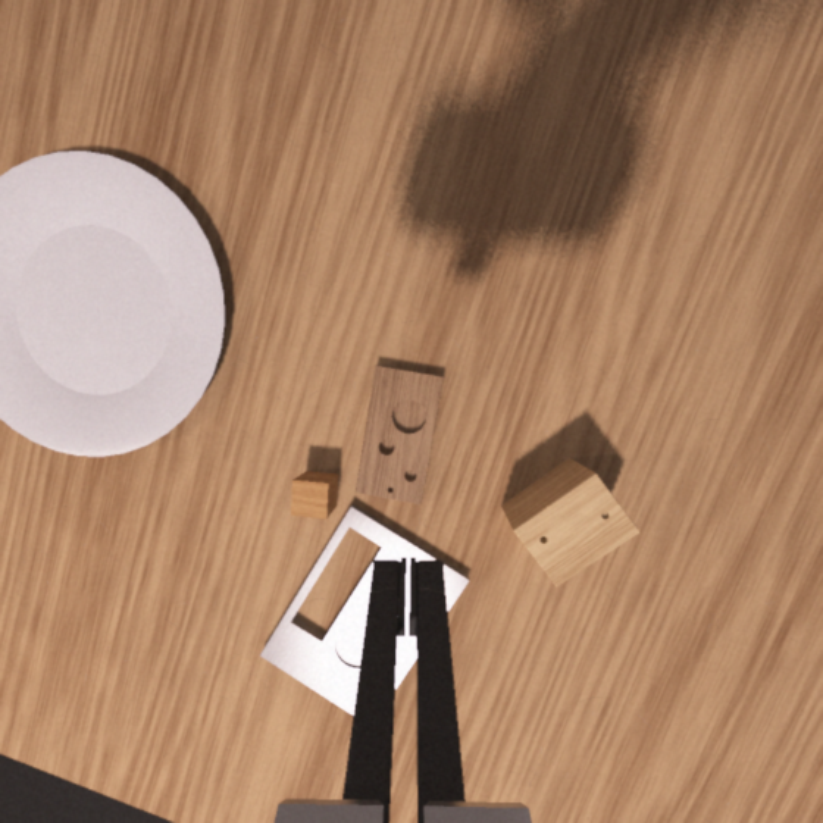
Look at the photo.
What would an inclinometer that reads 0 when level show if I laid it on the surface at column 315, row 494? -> Roughly 0°
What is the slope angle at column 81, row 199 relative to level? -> Roughly 13°
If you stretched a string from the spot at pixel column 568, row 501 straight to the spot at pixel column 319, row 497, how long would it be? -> Roughly 7.3 in
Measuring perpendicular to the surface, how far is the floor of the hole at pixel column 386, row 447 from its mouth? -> Roughly 0.3 in
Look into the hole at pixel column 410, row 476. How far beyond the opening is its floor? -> Roughly 0.2 in
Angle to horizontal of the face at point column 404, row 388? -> Roughly 0°
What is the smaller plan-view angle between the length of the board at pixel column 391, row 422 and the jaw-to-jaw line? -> Roughly 81°
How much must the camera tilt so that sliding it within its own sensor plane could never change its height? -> Roughly 6°
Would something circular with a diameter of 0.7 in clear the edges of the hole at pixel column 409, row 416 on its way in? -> Yes
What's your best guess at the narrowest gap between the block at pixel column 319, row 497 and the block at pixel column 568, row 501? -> Roughly 5.6 in
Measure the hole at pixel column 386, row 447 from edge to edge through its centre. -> Roughly 0.5 in
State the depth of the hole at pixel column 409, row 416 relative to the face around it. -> Roughly 0.2 in
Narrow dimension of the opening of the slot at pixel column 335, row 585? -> Roughly 1.3 in
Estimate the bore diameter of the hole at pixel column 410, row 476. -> Roughly 0.4 in
